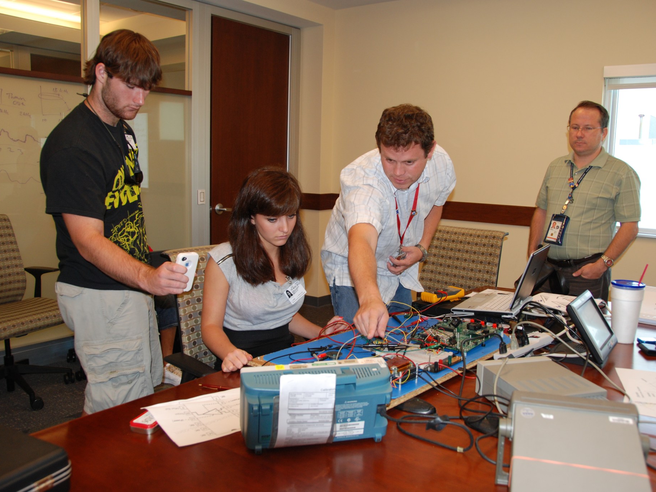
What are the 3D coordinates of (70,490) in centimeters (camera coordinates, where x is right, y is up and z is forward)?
(-46, -44, 94)

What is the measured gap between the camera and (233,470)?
100cm

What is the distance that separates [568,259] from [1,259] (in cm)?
336

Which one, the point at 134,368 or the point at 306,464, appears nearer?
the point at 306,464

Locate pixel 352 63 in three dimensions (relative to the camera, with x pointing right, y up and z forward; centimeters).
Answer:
(23, 174, 494)

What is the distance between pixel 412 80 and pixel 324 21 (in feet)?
3.42

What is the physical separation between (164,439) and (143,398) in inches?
8.7

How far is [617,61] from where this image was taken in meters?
3.56

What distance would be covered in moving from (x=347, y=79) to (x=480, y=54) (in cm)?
134

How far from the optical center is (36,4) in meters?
3.24

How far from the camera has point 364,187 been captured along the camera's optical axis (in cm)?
200

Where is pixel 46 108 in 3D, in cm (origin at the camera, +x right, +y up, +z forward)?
(-177, 87, 332)

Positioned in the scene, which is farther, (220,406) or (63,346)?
(63,346)

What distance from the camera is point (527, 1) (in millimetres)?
3890

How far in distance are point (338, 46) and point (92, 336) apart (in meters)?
4.06

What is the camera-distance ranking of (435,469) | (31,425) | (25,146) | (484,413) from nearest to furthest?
(435,469) → (484,413) → (31,425) → (25,146)

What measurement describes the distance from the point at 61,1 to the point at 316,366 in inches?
132

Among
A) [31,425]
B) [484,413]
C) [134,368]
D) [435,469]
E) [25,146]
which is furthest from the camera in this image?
[25,146]

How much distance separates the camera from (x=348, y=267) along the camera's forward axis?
1940 mm

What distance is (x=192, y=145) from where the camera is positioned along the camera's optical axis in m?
4.12

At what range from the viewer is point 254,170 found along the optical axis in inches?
73.9

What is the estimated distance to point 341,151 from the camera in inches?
200

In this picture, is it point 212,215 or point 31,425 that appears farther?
point 212,215
